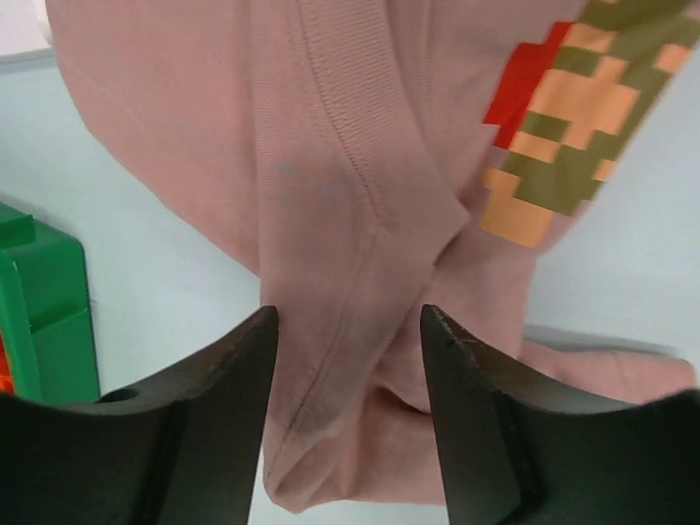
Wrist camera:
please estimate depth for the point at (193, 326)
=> Approx. 27.7 centimetres.
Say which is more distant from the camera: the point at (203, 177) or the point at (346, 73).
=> The point at (203, 177).
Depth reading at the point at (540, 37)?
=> Approx. 12.1 centimetres.
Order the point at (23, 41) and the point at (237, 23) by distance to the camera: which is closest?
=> The point at (237, 23).
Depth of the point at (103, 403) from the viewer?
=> Approx. 7.2 centimetres.
